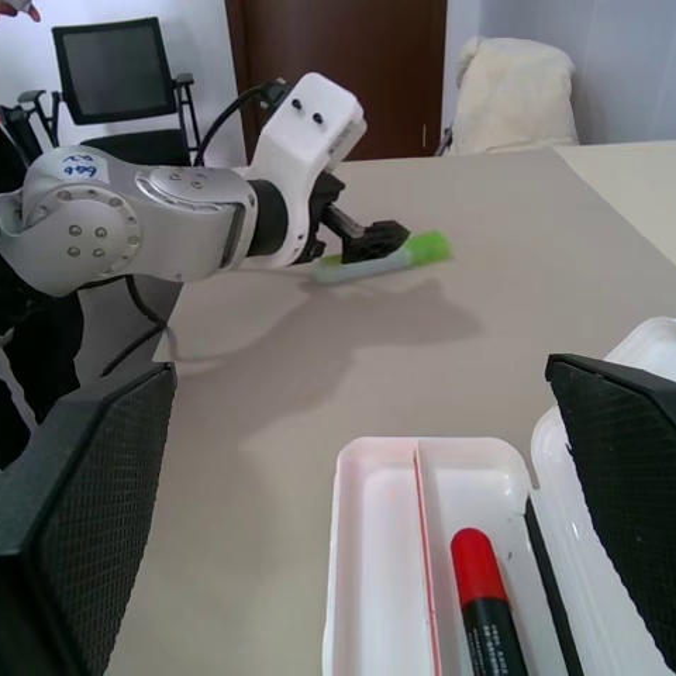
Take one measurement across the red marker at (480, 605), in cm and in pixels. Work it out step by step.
True size: about 1.6 cm
Endpoints: (462, 611), (505, 599)
Size in pixels = sqrt((505 - 462)^2 + (611 - 599)^2) = 45 px
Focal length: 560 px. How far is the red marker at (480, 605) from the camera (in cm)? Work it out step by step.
Depth = focal length * true size / size in pixels = 560 * 1.6 / 45 = 19.9 cm
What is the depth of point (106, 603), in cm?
6.9
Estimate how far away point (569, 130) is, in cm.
130.7
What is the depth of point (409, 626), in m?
0.21
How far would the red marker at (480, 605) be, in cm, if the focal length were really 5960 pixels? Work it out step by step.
Depth = focal length * true size / size in pixels = 5960 * 1.6 / 45 = 211.9 cm
